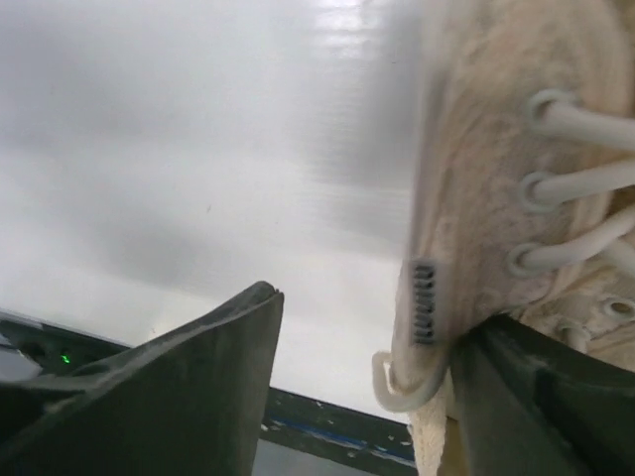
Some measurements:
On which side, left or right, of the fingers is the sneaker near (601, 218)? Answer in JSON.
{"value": "right"}
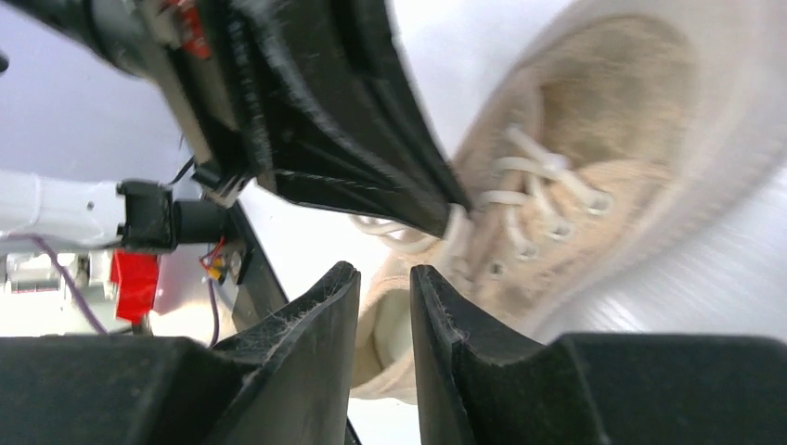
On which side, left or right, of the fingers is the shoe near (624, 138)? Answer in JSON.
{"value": "right"}
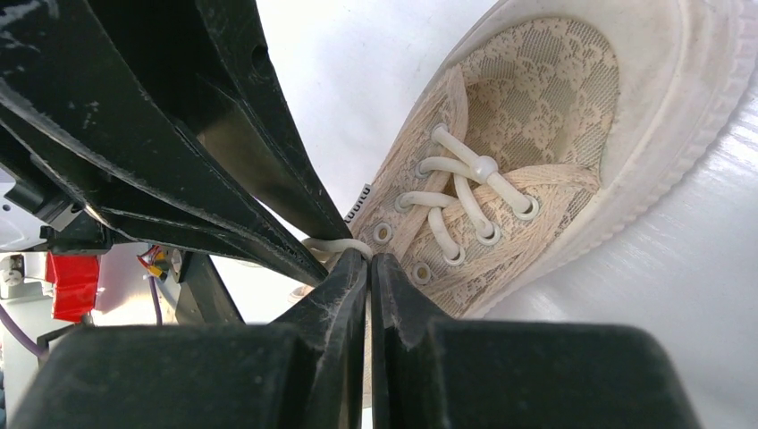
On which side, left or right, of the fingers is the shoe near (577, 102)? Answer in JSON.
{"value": "right"}
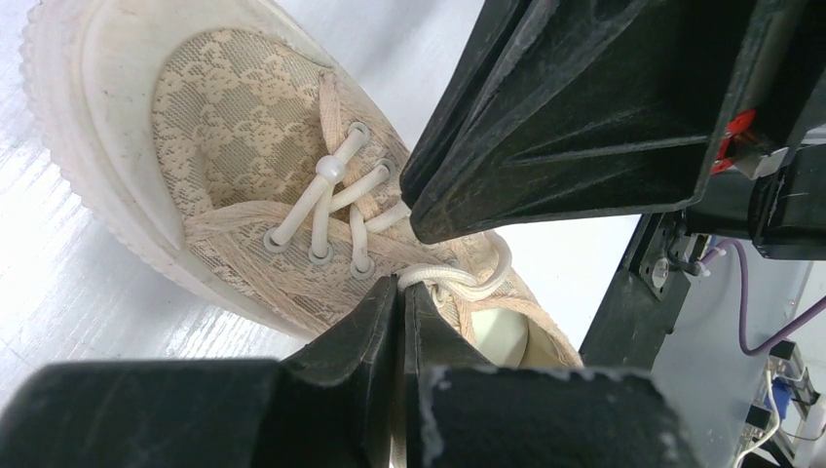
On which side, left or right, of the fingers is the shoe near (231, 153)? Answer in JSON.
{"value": "left"}
